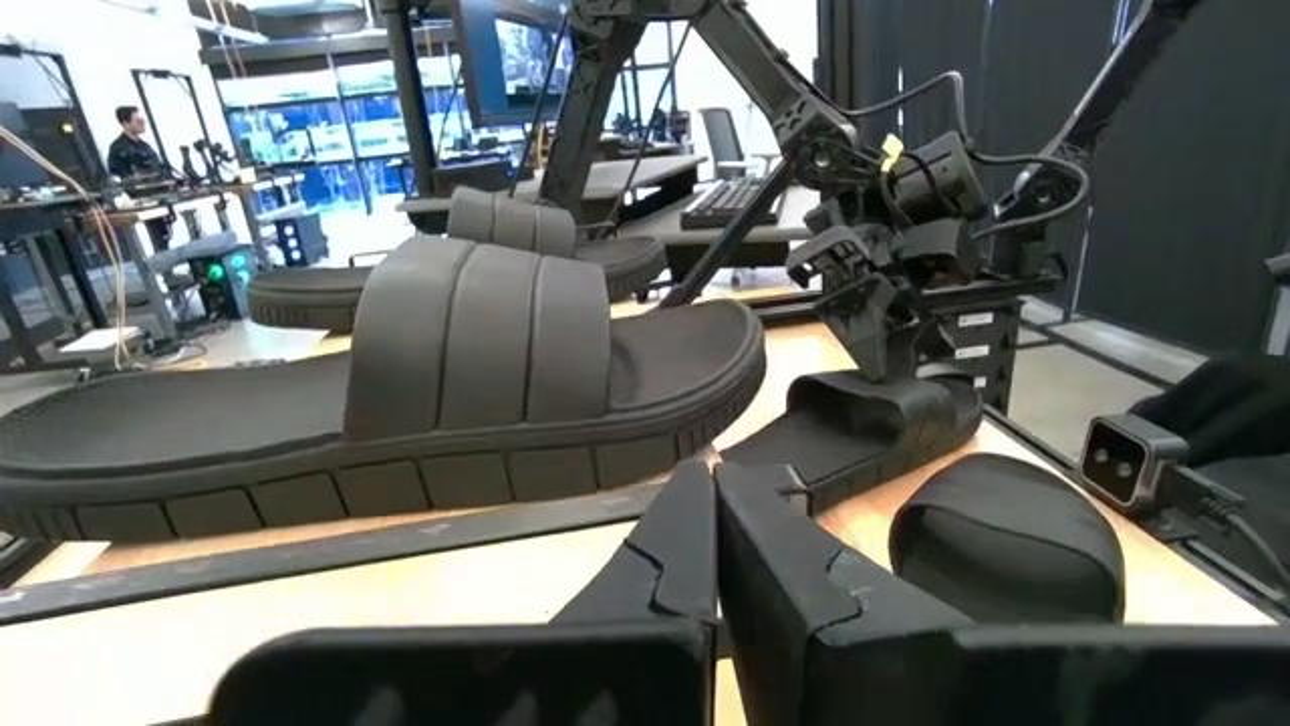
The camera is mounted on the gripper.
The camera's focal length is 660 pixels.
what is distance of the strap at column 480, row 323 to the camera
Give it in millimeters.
207 mm
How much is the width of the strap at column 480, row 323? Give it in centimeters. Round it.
8 cm
